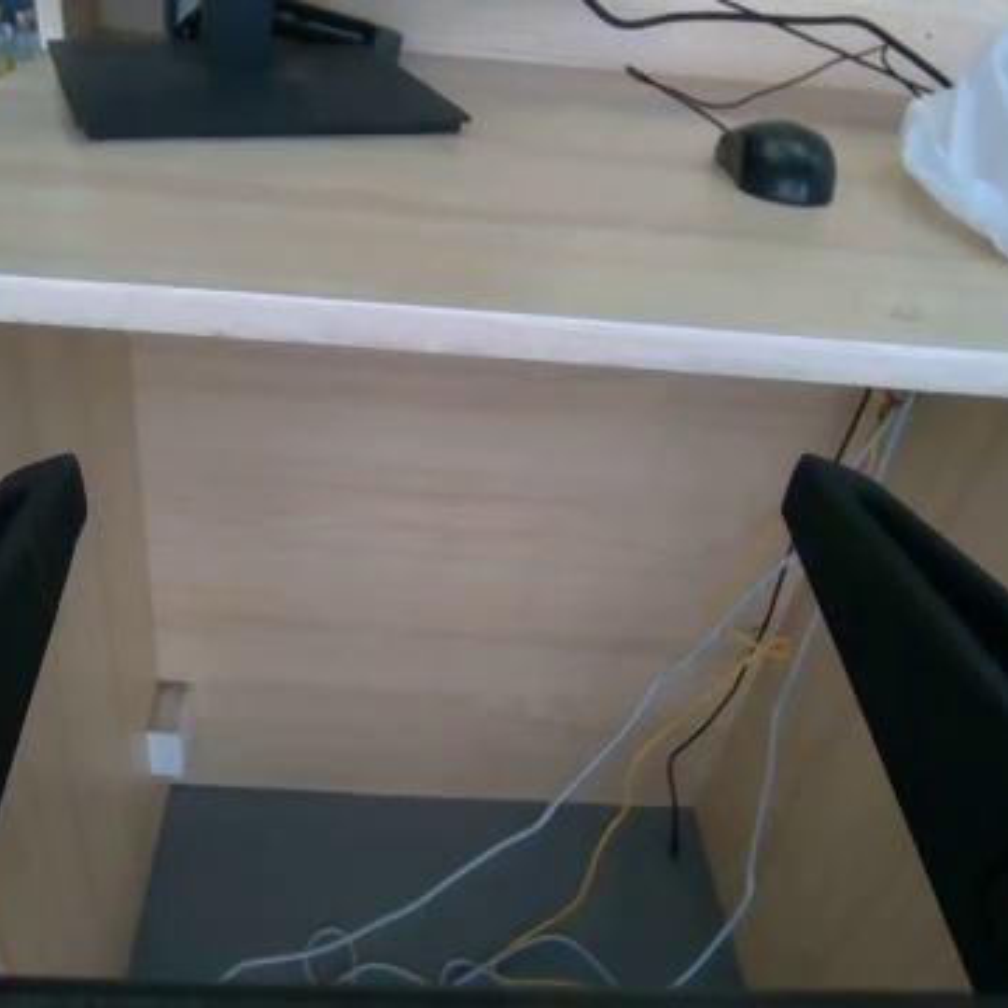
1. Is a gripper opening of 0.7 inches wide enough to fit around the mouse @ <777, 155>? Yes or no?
No
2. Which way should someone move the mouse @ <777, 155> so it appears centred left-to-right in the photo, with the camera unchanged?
Left
